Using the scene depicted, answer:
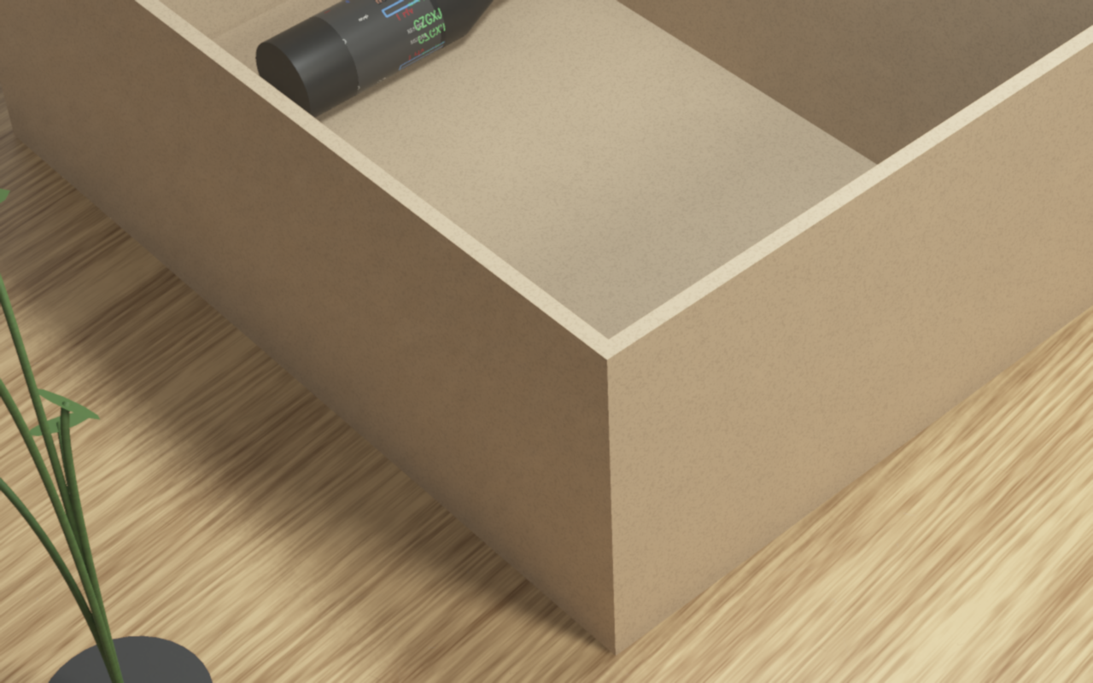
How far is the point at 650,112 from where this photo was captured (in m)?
1.524

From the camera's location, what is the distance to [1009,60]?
52.36 inches

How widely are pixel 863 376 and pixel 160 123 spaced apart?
1.419 ft

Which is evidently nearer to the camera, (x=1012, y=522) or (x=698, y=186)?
(x=1012, y=522)

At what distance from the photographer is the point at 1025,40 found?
131.1cm

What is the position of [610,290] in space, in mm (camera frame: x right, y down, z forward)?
(40, -31, 1401)

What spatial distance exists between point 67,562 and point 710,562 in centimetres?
35.5

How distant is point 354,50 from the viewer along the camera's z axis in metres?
1.507

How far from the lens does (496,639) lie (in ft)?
3.986

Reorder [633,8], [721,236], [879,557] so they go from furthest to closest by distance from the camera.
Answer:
[633,8] > [721,236] > [879,557]

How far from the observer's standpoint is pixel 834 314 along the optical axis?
117.2cm

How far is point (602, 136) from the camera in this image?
59.37 inches

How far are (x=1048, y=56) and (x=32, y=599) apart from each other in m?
0.618

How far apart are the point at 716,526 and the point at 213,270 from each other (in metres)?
0.366

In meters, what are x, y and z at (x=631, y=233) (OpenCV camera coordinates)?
(0.053, -0.068, 1.438)

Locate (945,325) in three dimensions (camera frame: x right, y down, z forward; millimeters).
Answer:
(221, -9, 1262)

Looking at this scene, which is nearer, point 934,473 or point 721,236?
point 934,473

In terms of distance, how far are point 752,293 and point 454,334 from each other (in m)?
0.158

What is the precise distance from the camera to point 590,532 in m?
1.154

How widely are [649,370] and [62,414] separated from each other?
0.905 ft

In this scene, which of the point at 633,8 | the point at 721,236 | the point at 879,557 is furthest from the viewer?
the point at 633,8

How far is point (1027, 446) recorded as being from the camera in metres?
1.299
